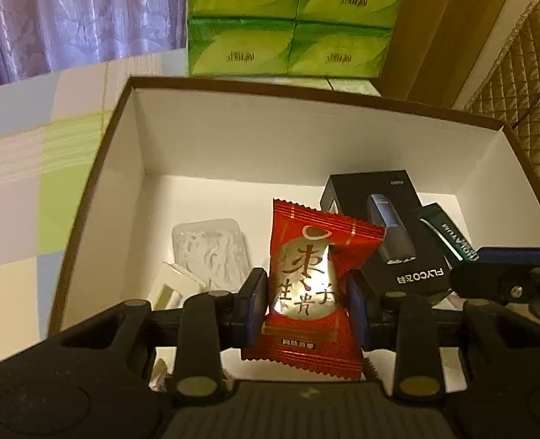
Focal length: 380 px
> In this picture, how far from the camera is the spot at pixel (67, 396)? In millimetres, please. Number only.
55
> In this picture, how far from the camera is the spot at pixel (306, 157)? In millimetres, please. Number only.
343
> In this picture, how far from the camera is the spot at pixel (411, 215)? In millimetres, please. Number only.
317
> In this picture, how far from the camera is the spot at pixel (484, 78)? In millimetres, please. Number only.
758
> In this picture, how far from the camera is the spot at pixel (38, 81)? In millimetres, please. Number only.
420
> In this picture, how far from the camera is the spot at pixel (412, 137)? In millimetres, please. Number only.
322
